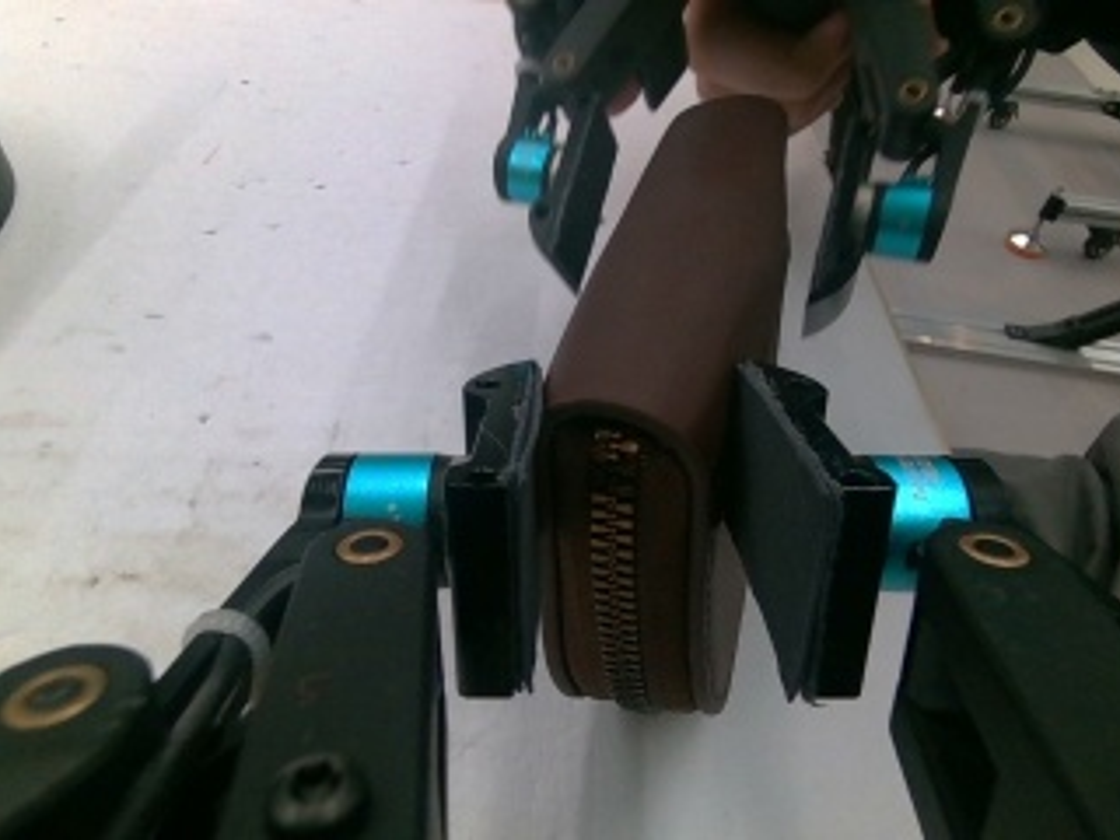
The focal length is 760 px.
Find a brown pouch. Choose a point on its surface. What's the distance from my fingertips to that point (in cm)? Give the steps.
Where the fingertips would meet: at (635, 470), depth ≈ 11.4 cm
Brown pouch: at (677, 316), depth ≈ 10.7 cm
Ahead = object depth - fingertip depth = 10.7 - 11.4 = -0.7 cm
Right of the fingertips ≈ 0.5 cm
Down from the fingertips ≈ -2.2 cm
Distance = √(ahead² + right² + down²) = √((-0.7)² + 0.5² + (-2.2)²) = 2.4 cm
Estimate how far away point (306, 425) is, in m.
0.20
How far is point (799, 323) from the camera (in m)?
0.24
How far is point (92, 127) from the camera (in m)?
0.28
